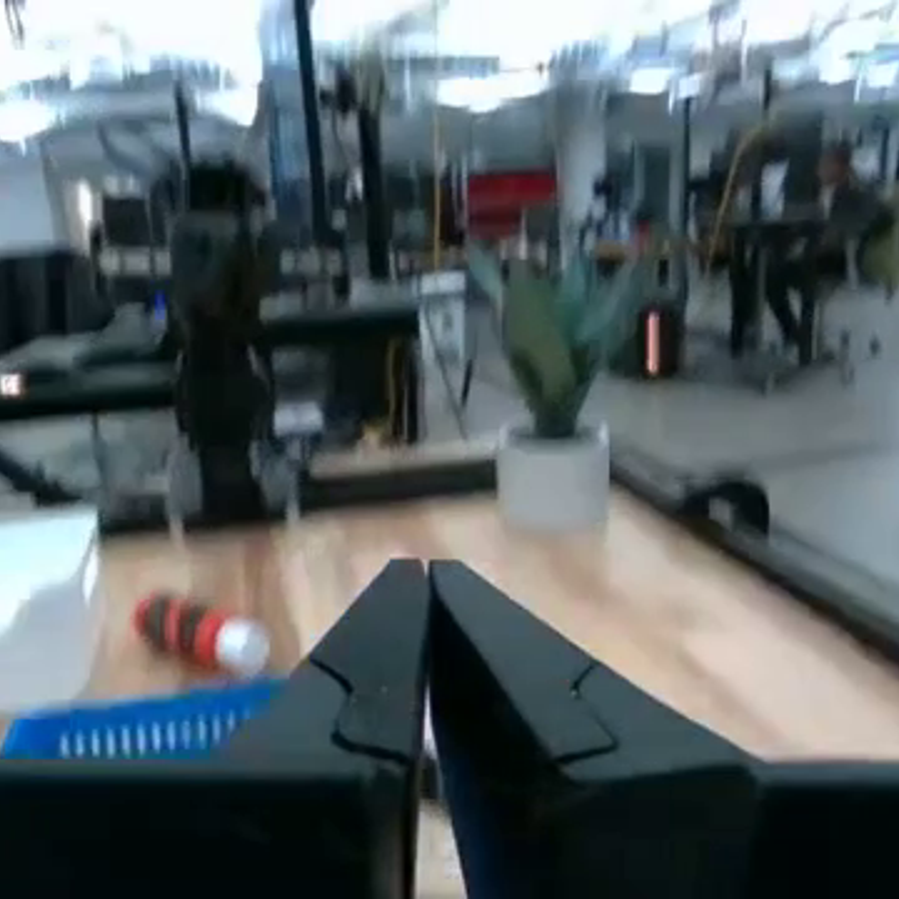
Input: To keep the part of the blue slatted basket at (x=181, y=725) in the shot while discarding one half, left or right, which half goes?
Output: right
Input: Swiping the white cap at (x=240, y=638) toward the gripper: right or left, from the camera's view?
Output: right
